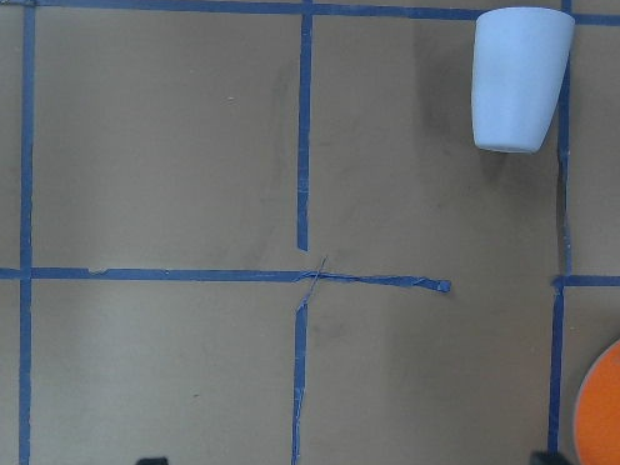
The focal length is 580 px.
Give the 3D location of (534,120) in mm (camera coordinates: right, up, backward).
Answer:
(183, 91, -481)

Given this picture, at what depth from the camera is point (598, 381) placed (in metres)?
0.50

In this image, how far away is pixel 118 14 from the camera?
0.51 metres

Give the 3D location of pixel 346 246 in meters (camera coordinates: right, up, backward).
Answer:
(0.033, -0.013, -0.524)

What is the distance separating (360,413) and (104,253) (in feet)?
0.89

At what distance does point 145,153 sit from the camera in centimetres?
51.4

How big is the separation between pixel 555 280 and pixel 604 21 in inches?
9.50

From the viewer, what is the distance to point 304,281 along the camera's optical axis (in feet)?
1.71

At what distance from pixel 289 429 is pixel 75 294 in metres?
0.23

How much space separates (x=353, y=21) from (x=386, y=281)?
235 mm

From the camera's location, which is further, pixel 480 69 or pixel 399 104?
pixel 399 104

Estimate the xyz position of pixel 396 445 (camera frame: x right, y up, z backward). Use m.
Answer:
(0.080, -0.195, -0.525)

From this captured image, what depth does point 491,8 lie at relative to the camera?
53.7 cm

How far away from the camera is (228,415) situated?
51.6cm

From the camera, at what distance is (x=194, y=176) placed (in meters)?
0.52

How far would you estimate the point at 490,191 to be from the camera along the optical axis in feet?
1.75

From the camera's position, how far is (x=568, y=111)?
0.54 metres

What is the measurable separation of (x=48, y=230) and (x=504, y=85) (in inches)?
16.01

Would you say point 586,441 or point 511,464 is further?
point 511,464

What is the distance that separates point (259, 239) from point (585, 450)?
1.118 feet
